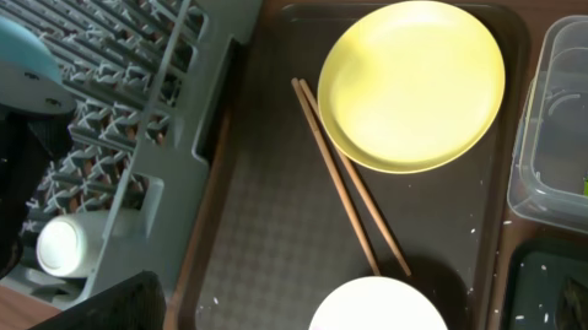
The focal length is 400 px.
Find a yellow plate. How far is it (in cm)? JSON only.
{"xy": [411, 84], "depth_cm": 41.1}
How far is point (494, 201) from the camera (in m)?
0.36
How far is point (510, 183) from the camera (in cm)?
35.4
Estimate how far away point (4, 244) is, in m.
0.21
